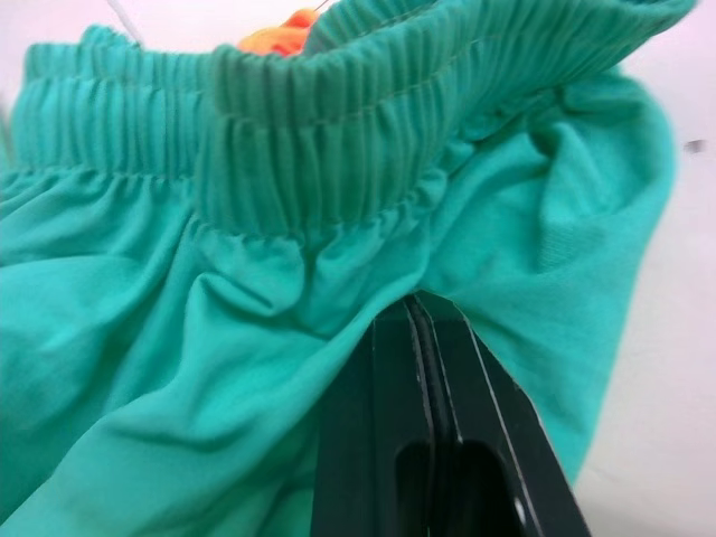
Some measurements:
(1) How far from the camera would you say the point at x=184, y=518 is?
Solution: 6.7 centimetres
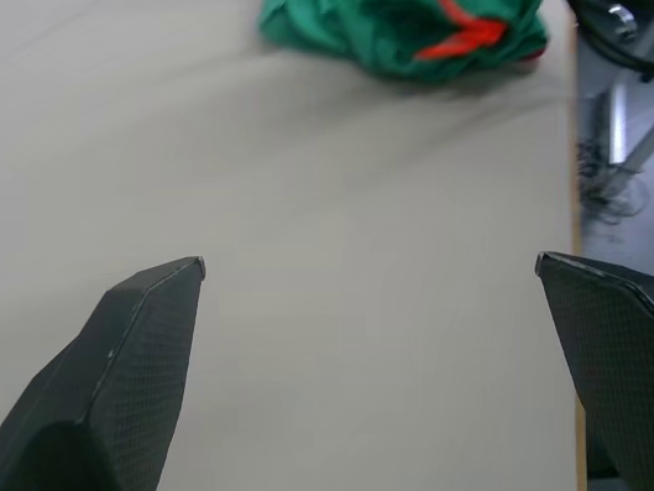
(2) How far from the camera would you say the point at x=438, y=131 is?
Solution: 31.2 centimetres
